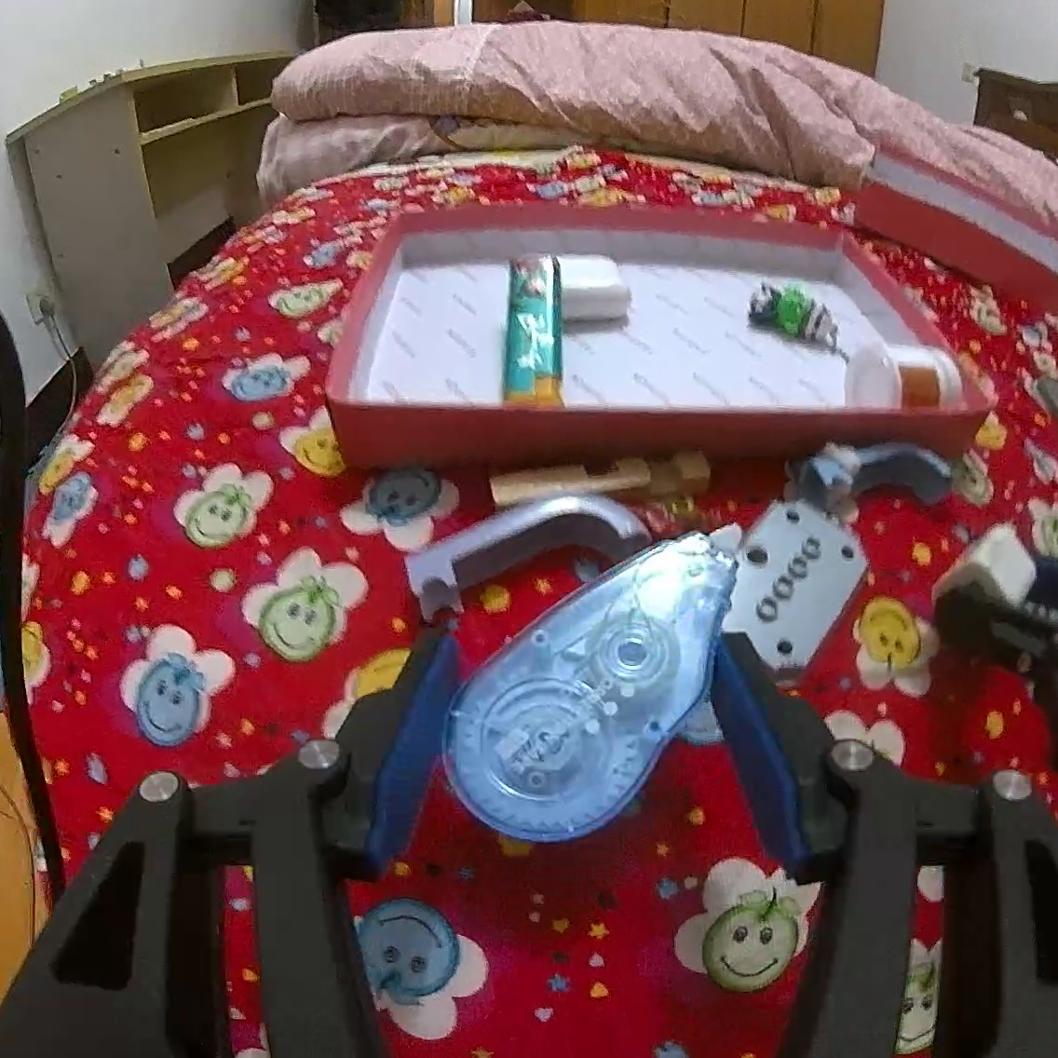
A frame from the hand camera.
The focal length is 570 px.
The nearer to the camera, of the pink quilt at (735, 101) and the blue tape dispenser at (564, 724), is the blue tape dispenser.
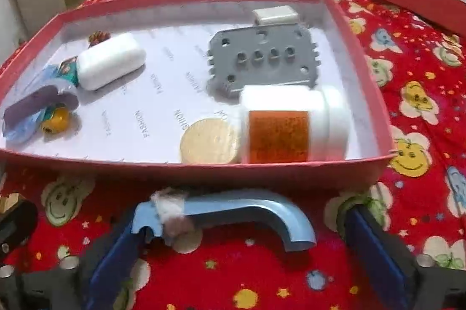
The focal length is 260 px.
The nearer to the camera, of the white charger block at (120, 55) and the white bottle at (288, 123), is the white bottle.
